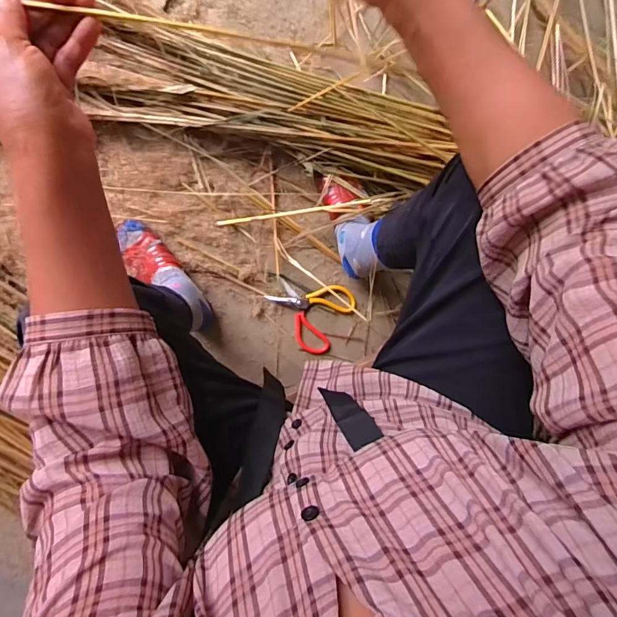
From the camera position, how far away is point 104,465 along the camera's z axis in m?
0.30

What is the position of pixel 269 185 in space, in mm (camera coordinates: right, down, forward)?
(-77, -243, 818)

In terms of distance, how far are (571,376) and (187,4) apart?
88.6cm

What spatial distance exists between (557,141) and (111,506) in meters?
0.40

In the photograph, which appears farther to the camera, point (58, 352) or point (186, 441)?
point (186, 441)

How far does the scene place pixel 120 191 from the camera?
80.5 centimetres

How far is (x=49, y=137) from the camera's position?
0.27 m

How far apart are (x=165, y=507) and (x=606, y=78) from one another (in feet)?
3.21

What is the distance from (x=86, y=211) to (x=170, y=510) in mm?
226

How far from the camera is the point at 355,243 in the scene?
75.0cm

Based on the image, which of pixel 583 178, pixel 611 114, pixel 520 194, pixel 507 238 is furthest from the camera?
pixel 611 114

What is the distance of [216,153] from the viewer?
0.80m

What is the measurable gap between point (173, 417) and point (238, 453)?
12.9 centimetres

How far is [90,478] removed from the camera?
0.29 metres

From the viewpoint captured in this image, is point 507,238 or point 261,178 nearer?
point 507,238

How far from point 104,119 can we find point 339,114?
0.42m

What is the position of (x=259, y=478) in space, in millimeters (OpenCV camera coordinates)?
(-48, 168, 410)

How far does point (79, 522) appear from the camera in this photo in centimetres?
26.9

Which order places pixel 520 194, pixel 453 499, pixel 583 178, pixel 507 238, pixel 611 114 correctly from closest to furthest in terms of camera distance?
pixel 453 499
pixel 583 178
pixel 520 194
pixel 507 238
pixel 611 114

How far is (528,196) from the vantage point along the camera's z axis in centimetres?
30.8

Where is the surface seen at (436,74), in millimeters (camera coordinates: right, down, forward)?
(101, -184, 327)

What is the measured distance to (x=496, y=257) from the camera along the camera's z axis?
357 mm

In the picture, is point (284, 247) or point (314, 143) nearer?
point (314, 143)
